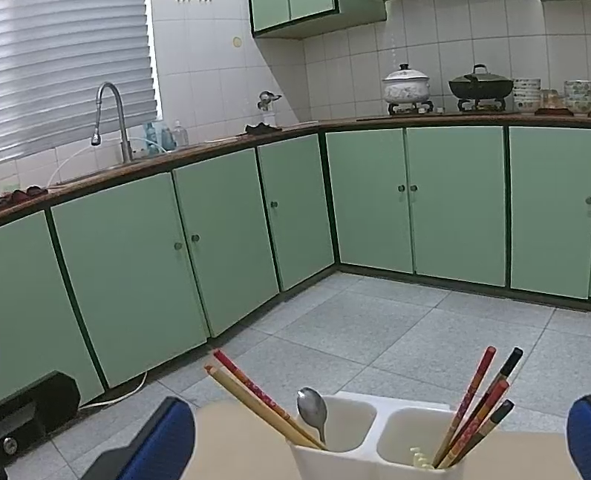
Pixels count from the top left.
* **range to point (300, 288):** 229.0 cm
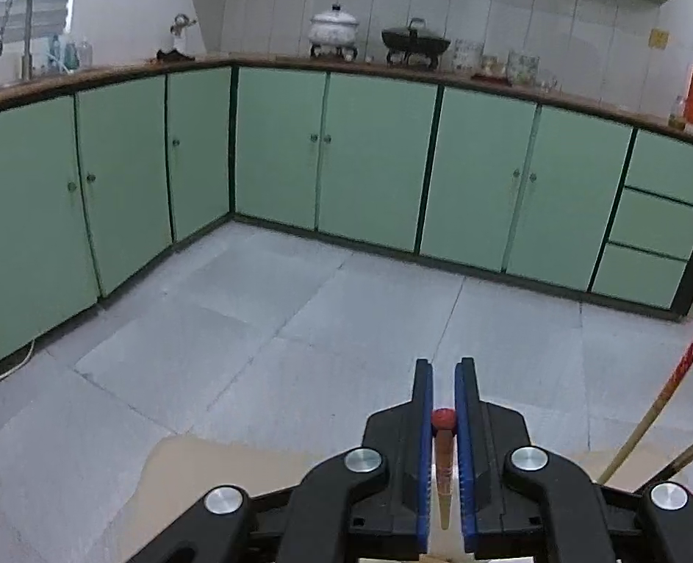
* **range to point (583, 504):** 6.2 cm
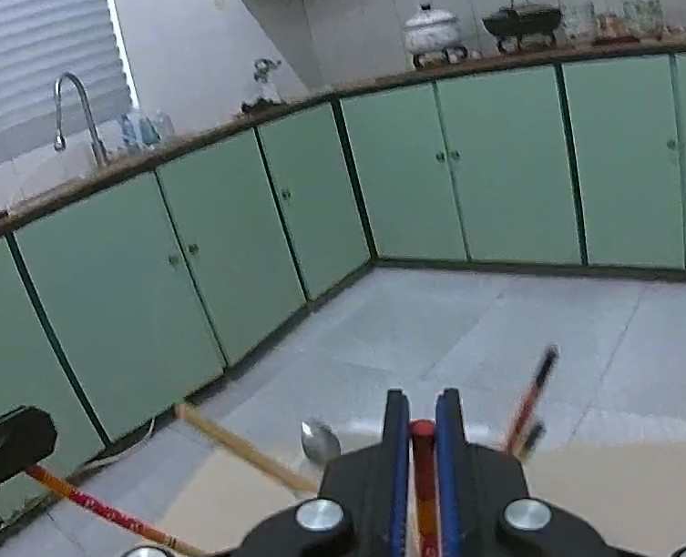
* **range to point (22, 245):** 132.8 cm
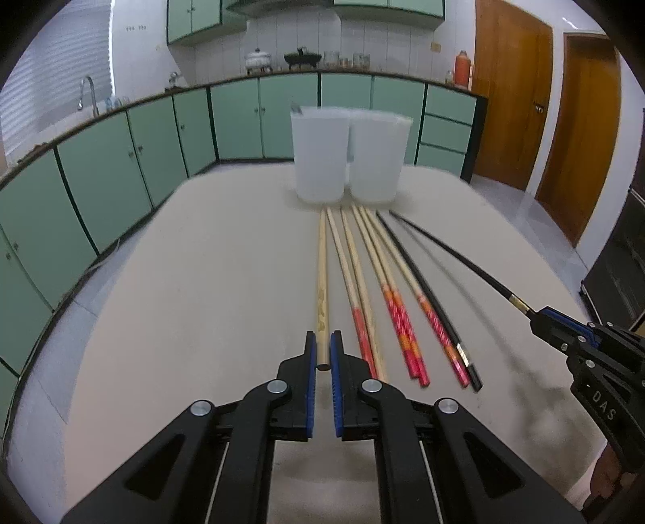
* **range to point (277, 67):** 158.3 cm
